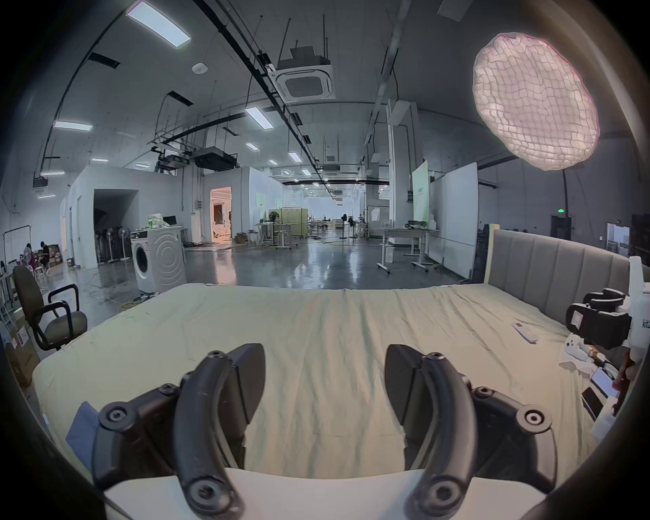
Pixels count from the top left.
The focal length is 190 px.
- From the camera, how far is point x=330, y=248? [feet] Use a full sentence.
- Relative to the camera, point x=330, y=248 sits at a depth of 18.3 ft.
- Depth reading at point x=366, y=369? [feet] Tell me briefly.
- The image puts point x=366, y=369 at a depth of 1.4 ft.
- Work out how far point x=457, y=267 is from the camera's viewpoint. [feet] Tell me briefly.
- In camera coordinates, point x=457, y=267 has a depth of 8.9 ft.
